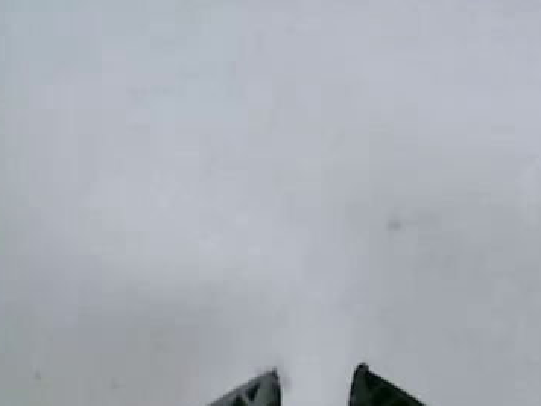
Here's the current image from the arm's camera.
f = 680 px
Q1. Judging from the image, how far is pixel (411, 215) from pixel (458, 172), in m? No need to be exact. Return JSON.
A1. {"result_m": 0.02}

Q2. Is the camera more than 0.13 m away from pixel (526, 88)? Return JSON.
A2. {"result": true}

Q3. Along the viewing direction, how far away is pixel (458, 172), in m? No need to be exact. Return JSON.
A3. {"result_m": 0.21}

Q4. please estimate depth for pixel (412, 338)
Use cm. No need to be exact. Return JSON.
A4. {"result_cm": 18}

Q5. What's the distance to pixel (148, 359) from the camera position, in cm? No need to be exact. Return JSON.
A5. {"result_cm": 17}

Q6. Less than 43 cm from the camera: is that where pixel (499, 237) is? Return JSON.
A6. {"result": true}

